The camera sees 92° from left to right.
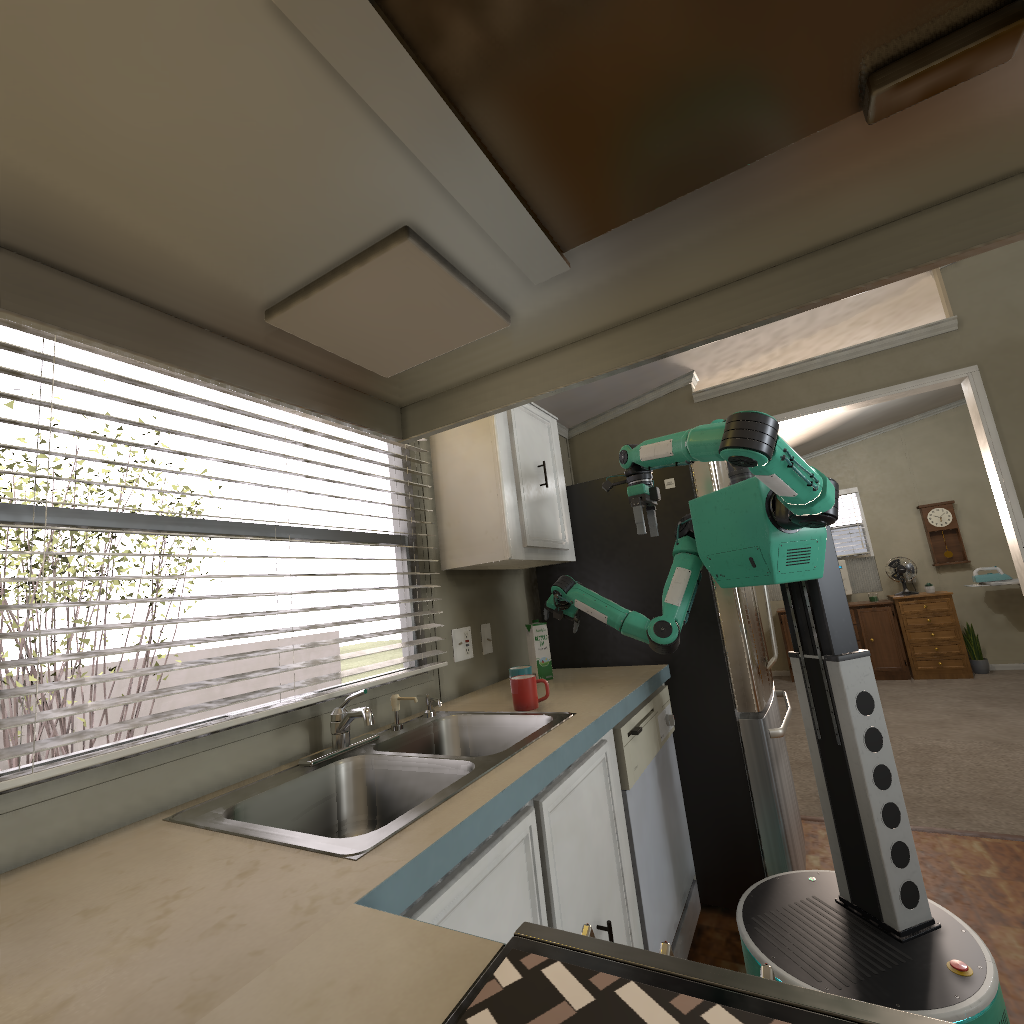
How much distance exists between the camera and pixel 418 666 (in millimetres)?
1717

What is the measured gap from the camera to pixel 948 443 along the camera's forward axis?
17.358 feet

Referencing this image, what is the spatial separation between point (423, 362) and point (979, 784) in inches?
146.88

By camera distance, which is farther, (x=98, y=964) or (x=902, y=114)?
(x=98, y=964)

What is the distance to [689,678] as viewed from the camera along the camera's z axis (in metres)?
1.97

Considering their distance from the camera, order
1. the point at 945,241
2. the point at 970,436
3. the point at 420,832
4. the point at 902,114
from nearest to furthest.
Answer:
the point at 902,114, the point at 945,241, the point at 420,832, the point at 970,436

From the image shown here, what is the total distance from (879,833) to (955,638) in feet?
15.85

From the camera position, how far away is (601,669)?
2.06m

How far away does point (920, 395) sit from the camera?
15.369 feet

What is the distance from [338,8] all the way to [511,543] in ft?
5.38

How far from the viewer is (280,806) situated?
1014 mm

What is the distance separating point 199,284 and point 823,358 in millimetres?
3003

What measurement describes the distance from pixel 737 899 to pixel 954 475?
5473 millimetres

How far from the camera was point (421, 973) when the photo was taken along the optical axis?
0.45 metres

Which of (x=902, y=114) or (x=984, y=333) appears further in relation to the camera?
(x=984, y=333)

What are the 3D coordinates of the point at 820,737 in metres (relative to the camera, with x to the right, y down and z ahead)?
(0.912, 0.666, 1.460)

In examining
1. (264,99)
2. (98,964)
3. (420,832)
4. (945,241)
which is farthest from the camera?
(420,832)

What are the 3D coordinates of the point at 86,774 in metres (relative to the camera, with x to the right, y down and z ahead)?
(-0.756, 0.467, 0.878)

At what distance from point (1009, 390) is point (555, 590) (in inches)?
90.46

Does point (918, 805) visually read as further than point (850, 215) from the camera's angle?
Yes

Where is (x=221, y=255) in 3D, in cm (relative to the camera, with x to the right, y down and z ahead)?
(-14.2, -12.6, 24.2)

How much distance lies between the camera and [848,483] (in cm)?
570.1

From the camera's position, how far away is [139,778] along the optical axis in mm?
942
